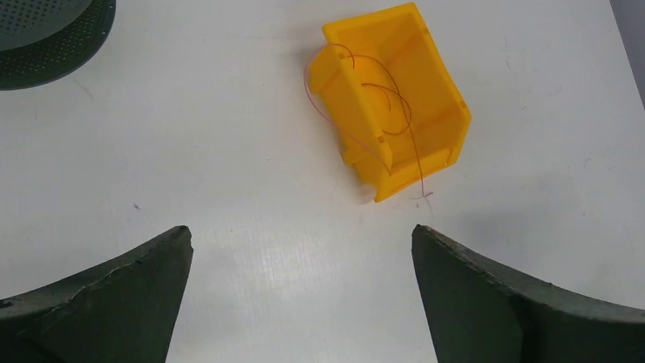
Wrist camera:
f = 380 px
<question>Which vertical line of a 3x3 composition grid lies closer to the dark perforated disc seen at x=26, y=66: left or right?</question>
<answer>left</answer>
<question>Within the frame, could more equal-width items be lined up side by side to the right of the dark perforated disc than to its left?</question>
<answer>yes</answer>
